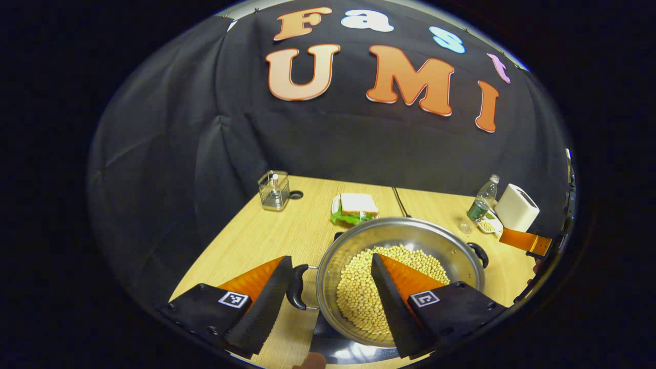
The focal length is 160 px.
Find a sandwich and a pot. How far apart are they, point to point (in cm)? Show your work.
Sandwich: at (356, 211), depth: about 45.5 cm
Pot: at (386, 232), depth: about 30.2 cm
Offset across the image: about 4.2 cm
Depth offset = 45.5 - 30.2 = 15.3 cm
Total distance = sqrt(offset across the image^2 + depth offset^2) = sqrt(4.2^2 + 15.3^2) = 15.9 cm
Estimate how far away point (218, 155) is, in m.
0.611
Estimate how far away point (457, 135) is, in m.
0.483
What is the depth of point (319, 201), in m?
0.568
